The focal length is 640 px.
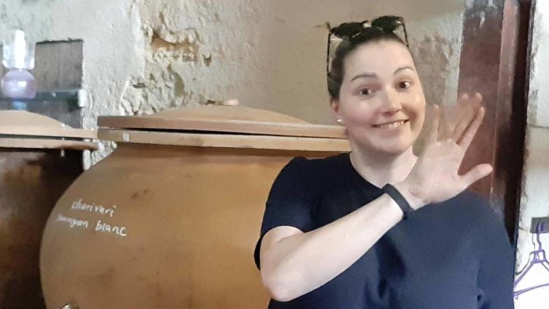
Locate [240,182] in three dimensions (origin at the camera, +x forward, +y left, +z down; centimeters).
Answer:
(113, 6, 5)

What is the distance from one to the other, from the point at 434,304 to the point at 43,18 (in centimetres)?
210

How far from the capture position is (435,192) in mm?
720

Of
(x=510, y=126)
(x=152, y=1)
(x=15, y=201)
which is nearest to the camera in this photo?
(x=510, y=126)

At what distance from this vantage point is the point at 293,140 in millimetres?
1168

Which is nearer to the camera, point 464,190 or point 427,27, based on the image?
point 464,190

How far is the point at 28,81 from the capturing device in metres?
2.41

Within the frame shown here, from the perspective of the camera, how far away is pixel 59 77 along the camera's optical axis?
238 cm

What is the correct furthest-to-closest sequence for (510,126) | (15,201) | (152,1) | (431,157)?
(152,1)
(15,201)
(510,126)
(431,157)

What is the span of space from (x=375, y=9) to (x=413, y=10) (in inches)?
4.6

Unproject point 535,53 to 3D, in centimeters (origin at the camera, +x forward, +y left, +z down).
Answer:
(143, -58, -22)

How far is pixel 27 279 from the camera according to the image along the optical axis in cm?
167

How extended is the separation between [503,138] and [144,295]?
0.80 meters

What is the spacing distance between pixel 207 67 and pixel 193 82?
7 centimetres

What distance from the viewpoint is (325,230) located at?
73 centimetres

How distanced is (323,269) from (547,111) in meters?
0.99

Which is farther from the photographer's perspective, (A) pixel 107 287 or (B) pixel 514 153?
(B) pixel 514 153

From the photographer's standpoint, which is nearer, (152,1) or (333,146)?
(333,146)

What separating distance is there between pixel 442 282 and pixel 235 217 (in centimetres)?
41

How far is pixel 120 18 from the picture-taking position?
222 centimetres

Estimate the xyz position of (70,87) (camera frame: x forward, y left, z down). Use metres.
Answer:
(2.35, 0.75, -0.24)

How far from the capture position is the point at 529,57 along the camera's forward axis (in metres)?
1.36

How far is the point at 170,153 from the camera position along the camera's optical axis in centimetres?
119
